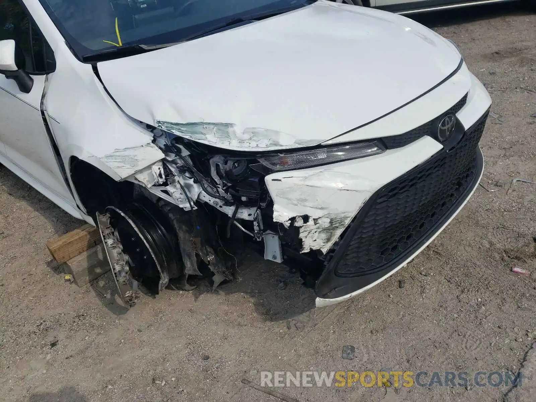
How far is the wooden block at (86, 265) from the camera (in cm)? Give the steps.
Opposite edges: (66, 273), (105, 252)
Actual span ≈ 28.0 cm
Span in the image = √((105 − 66)² + (273 − 252)²) = 44 px
Focal length ≈ 450 px
Depth = focal length × actual span / span in the image = 450 × 28.0 / 44 = 286.4 cm
